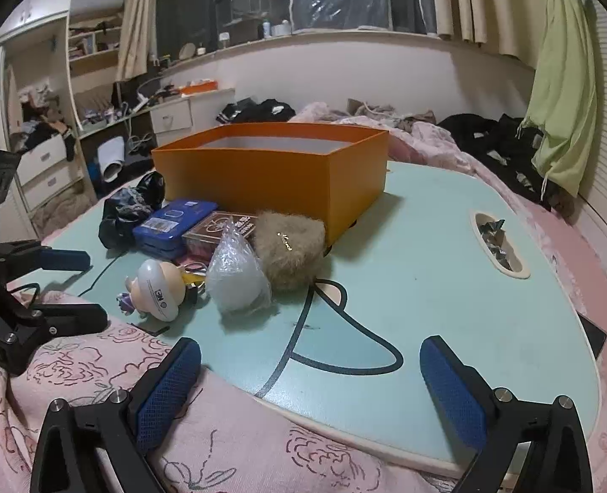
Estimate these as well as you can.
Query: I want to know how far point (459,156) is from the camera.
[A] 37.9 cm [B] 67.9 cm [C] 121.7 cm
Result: [B] 67.9 cm
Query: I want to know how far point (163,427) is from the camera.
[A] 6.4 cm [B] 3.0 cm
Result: [A] 6.4 cm
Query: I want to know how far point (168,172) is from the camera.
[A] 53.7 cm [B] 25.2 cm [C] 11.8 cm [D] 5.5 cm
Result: [B] 25.2 cm
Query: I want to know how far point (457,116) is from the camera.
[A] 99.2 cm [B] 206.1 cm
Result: [A] 99.2 cm
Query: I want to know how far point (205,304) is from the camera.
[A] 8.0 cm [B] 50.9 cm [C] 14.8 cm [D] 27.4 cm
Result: [C] 14.8 cm
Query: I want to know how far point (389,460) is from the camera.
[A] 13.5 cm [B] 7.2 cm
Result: [B] 7.2 cm
